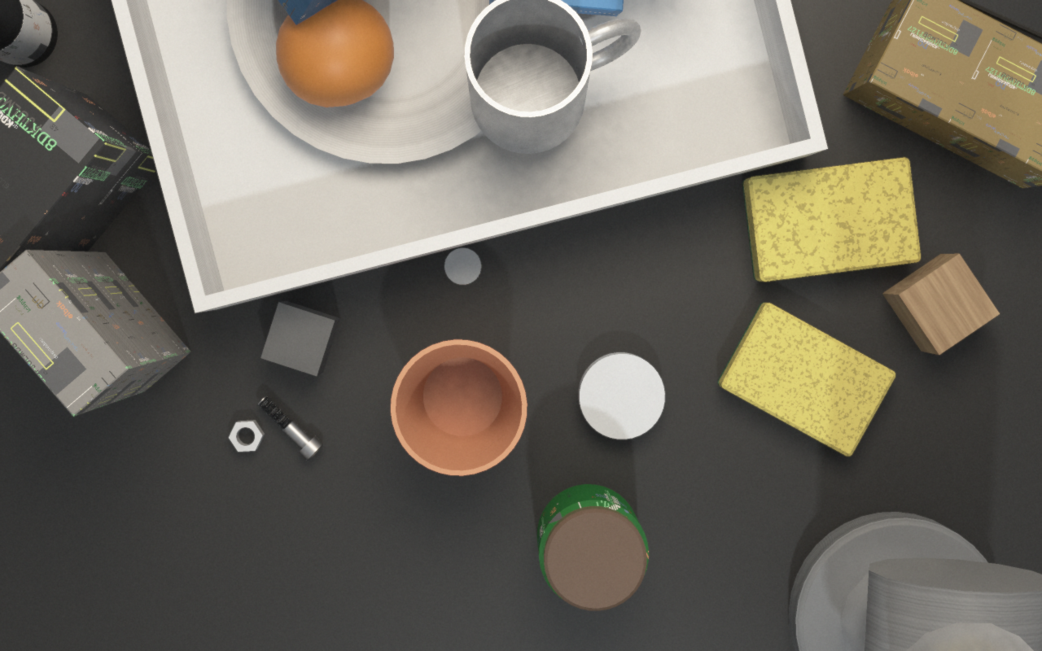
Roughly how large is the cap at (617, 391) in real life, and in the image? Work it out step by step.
Real size: about 5.6 cm
Edge pixels: (590, 364), (651, 425)
Apparent size = sqrt((651 - 590)^2 + (425 - 364)^2) = 86 px
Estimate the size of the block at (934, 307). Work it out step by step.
Real size: about 5.5 cm
Edge pixels: (905, 327), (976, 280)
Apparent size = sqrt((976 - 905)^2 + (327 - 280)^2) = 85 px
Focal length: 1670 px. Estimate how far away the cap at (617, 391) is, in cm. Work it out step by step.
Depth = focal length * real size / apparent size = 1670 * 5.6 / 86 = 108.7 cm
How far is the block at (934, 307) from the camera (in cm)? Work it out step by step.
Depth = focal length * real size / apparent size = 1670 * 5.5 / 85 = 108.1 cm
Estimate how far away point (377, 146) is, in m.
1.073
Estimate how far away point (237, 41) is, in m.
1.068
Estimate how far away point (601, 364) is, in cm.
107.9
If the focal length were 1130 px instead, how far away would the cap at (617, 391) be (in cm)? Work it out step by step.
Depth = focal length * real size / apparent size = 1130 * 5.6 / 86 = 73.6 cm
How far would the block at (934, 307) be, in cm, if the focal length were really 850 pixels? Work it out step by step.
Depth = focal length * real size / apparent size = 850 * 5.5 / 85 = 55.0 cm
